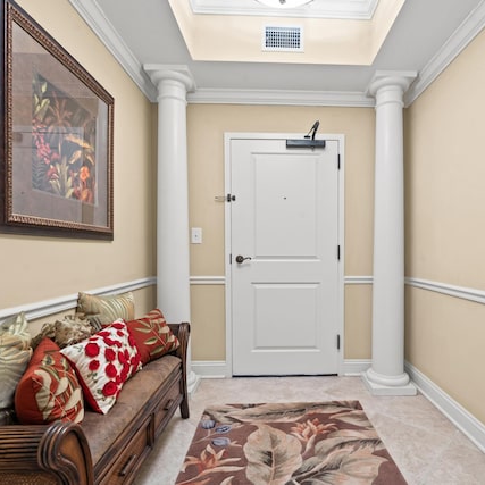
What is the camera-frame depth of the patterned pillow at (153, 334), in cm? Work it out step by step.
Edge pixels: (144, 315), (162, 356)
Real size across the line of sight ≈ 25.0 cm
Apparent size = √((162 − 144)² + (356 − 315)²) = 45 px
Focal length ≈ 330 px
Distance = focal length × real size ÷ apparent size = 330 × 25.0 ÷ 45 = 183.3 cm
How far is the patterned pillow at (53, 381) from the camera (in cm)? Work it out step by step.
Edge pixels: (47, 337), (47, 424)
Real size across the line of sight ≈ 27.1 cm
Apparent size = 424 − 337 = 87 px
Distance = focal length × real size ÷ apparent size = 330 × 27.1 ÷ 87 = 102.8 cm
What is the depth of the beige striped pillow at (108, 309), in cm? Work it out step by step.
Edge pixels: (75, 308), (135, 309)
Real size across the line of sight ≈ 30.2 cm
Apparent size = √((135 − 75)² + (309 − 308)²) = 60 px
Distance = focal length × real size ÷ apparent size = 330 × 30.2 ÷ 60 = 166.1 cm
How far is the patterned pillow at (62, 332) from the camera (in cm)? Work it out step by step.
Edge pixels: (31, 344), (98, 319)
Real size across the line of sight ≈ 29.1 cm
Apparent size = √((98 − 31)² + (344 − 319)²) = 72 px
Distance = focal length × real size ÷ apparent size = 330 × 29.1 ÷ 72 = 133.4 cm
